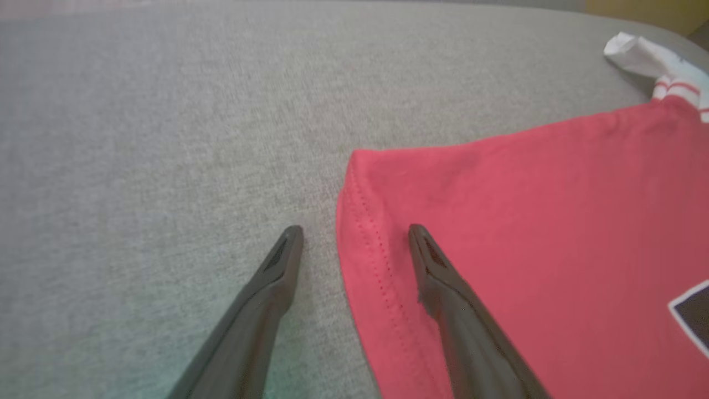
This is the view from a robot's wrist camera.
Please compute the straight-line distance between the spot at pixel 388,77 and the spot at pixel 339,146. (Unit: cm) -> 6.1 cm
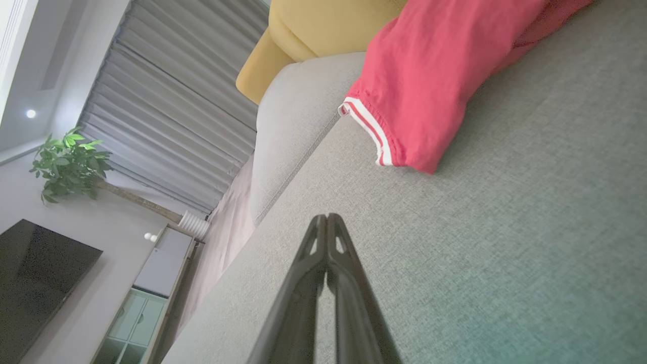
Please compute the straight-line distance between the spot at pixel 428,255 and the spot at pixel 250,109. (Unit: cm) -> 372.1 cm
